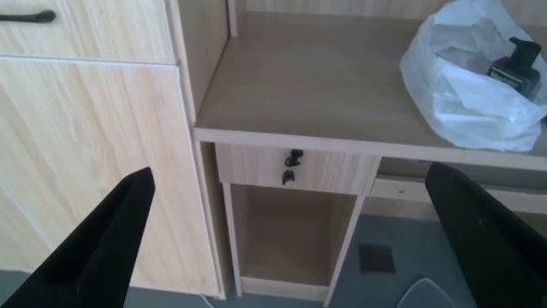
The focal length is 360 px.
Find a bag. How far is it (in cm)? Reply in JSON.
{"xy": [460, 78], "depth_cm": 49.8}
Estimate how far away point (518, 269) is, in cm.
8.4
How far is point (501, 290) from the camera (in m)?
0.09
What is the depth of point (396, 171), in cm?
65.1
